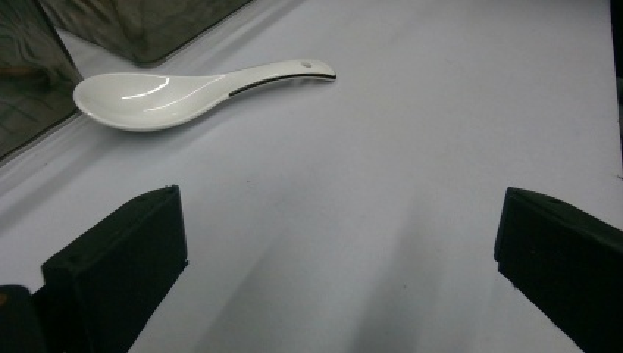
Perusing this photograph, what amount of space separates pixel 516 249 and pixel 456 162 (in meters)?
0.100

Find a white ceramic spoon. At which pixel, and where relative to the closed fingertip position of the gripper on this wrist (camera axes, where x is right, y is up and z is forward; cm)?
(150, 100), offset (-9.1, 4.6, 4.7)

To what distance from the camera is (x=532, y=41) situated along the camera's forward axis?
246 mm

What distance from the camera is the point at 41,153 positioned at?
15.0 centimetres

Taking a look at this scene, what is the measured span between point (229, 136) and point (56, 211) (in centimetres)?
8.1

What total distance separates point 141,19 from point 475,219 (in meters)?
0.199

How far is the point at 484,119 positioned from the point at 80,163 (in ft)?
0.710

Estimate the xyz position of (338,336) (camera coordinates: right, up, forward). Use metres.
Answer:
(0.010, -0.057, 0.114)

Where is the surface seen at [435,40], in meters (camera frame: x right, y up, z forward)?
(0.093, 0.101, 0.237)

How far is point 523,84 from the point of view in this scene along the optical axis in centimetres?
21.2

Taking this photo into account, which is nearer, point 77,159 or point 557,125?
point 77,159

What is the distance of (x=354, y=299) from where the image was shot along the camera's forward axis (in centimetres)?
12.2

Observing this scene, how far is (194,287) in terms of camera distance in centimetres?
12.0

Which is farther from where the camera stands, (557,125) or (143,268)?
(557,125)

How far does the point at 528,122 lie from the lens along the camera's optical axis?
0.190 meters

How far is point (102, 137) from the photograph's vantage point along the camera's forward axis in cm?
15.9

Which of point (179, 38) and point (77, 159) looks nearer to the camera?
point (77, 159)

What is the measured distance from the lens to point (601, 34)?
0.852 feet
